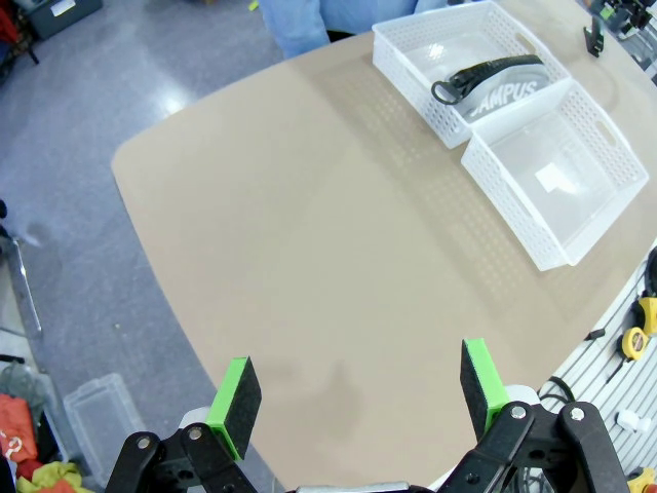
Depth to pixel 11,304, please.
[1] 117.3 cm
[2] 27.0 cm
[3] 244.7 cm
[4] 56.3 cm
1
Identify whichever of the black strap at pixel 493,72 and pixel 304,43 lies farther from the camera.
[1] the black strap at pixel 493,72
[2] pixel 304,43
2
How far is pixel 103,175 from where the picture was taken?
[1] 83.6 cm
[2] 142.6 cm
[3] 243.2 cm
[4] 414.8 cm
2
Tell me if pixel 569,290 is beyond 20 cm from the camera.
[1] No
[2] Yes
2
